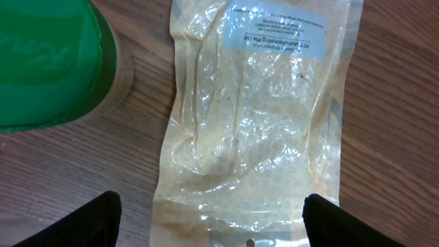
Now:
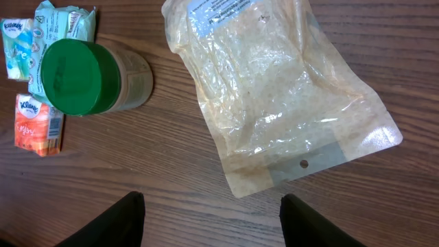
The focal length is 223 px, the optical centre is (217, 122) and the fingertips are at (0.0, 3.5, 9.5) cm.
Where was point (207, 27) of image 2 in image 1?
[238, 40]
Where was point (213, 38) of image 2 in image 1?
[235, 58]
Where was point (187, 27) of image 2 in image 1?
[213, 21]
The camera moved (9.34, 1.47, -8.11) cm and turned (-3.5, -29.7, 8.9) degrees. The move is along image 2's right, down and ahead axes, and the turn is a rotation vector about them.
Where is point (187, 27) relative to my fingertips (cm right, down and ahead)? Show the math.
Same point in image 1: (213, 21)
Lens distortion: small
Corrected for the turn = (213, 21) rotated by (3.5, 29.7, -8.9) degrees = (320, -17)
Disparity in x = 320 - 187 = 133 px
Pixels from centre = 320 - 217 = 103 px
Depth = (focal length * move right - pixels from centre * move ahead) / disparity = (223 * 9.34 - 103 * (-8.11)) / 133 = (2082.82 - (-835.33)) / 133 = 2918.15 / 133 = 21.9 cm
Right of the camera = (x - centre x) * depth / focal length = (187 - 217) * 21.9 / 223 = -2.9 cm
Down from the camera = (y - centre y) * depth / focal length = (27 - 122) * 21.9 / 223 = -9.3 cm
From the fingertips = (right, down, depth) - fingertips = (-2.9, -9.3, 21.9) - (0.0, 3.5, 9.5) = (-2.9, -12.8, 12.4) cm
Between the fingers? no
